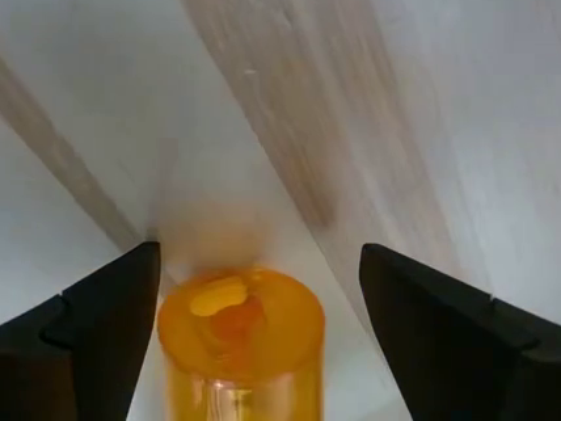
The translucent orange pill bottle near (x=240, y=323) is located 19 mm from the end effector's fingertips.
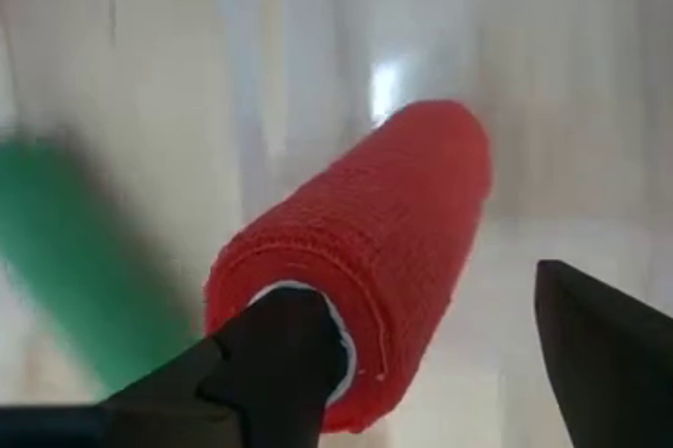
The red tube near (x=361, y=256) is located 22 mm from the end effector's fingertips.
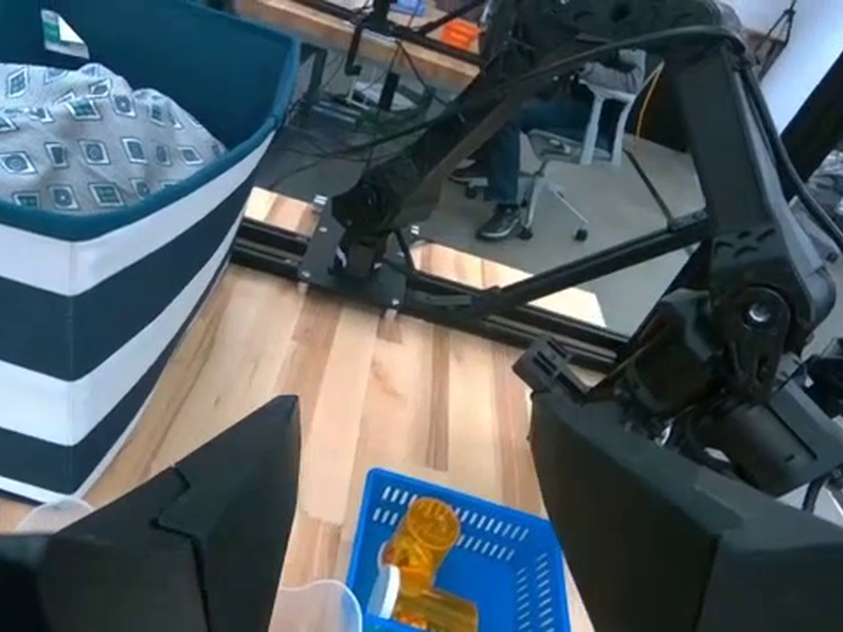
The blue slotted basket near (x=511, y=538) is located 381 mm from the end effector's fingertips.
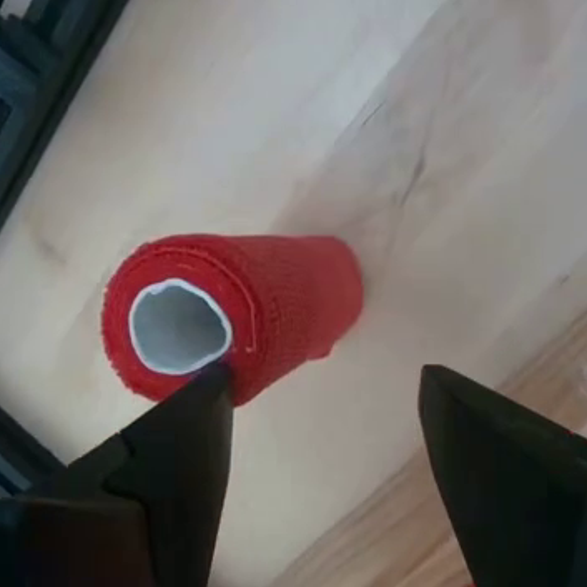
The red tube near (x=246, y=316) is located 24 mm from the end effector's fingertips.
